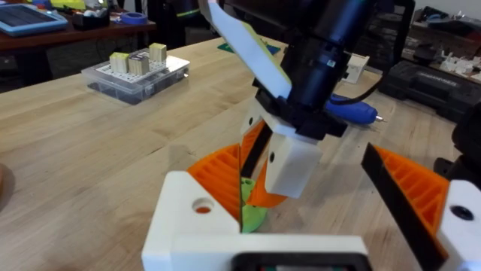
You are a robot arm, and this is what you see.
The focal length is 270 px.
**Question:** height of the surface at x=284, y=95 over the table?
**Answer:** roughly 177 millimetres

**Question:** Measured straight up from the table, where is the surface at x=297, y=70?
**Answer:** roughly 197 millimetres

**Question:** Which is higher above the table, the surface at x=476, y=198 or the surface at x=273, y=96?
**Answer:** the surface at x=476, y=198

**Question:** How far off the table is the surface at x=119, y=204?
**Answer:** roughly 0 millimetres

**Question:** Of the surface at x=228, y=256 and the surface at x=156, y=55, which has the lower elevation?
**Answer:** the surface at x=156, y=55

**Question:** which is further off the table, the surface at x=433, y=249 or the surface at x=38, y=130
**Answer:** the surface at x=433, y=249

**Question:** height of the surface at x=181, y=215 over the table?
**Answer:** roughly 210 millimetres

